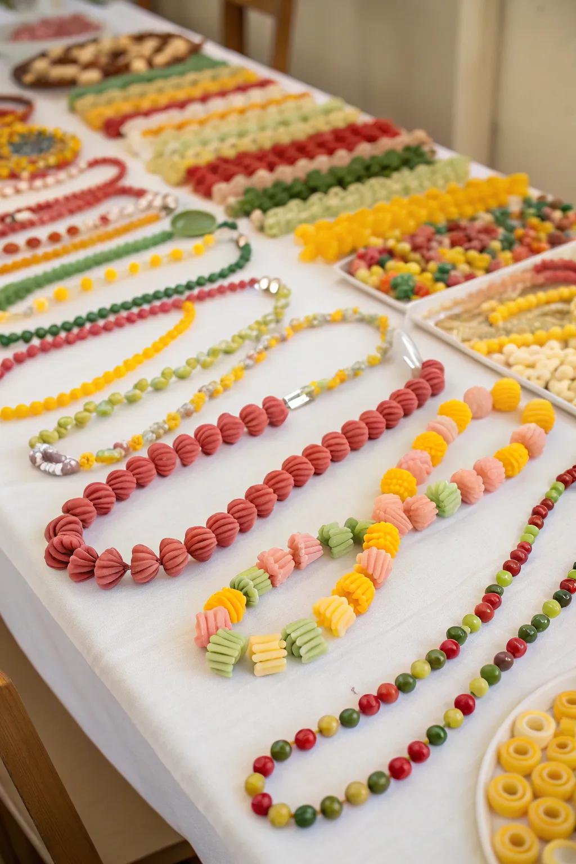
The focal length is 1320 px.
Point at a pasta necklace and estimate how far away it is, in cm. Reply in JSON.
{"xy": [375, 529], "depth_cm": 70.5}
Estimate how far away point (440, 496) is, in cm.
72.9
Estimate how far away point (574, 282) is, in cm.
94.5
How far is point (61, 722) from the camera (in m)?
0.81
